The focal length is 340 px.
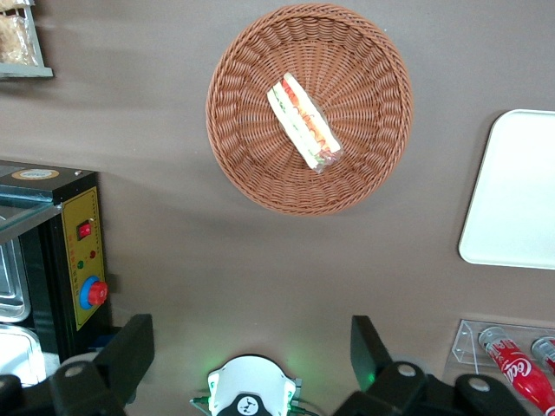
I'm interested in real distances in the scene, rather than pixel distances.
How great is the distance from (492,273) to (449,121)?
0.297 m

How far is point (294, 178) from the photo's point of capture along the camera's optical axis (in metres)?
0.554

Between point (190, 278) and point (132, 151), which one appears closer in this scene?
point (132, 151)

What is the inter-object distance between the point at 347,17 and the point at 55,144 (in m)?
0.500

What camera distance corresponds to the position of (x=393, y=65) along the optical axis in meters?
0.446

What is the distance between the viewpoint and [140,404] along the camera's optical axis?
0.770 meters

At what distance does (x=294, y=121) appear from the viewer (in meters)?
0.452

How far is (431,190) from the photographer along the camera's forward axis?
563 mm

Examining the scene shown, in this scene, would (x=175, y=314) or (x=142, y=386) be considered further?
(x=142, y=386)

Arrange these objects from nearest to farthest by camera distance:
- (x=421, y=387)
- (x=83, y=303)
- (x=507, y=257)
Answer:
(x=421, y=387)
(x=83, y=303)
(x=507, y=257)

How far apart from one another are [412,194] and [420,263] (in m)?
0.134

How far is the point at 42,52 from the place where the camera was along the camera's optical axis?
0.511 metres

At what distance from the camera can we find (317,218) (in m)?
0.590

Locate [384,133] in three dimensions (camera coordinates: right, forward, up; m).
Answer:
(0.159, 0.510, 0.120)

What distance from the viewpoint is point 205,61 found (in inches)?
19.94

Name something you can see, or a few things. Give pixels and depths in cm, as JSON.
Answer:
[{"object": "round reddish-brown wicker basket", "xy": [234, 165], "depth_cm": 51.9}, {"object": "sandwich", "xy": [302, 120], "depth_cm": 44.6}, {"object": "yellow control panel", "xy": [82, 261], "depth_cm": 54.9}, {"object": "cream tray", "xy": [520, 190], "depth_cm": 55.4}]

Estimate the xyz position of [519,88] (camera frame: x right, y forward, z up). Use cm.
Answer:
(35.8, 50.0, 18.5)

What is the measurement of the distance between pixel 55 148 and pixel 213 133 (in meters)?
0.290
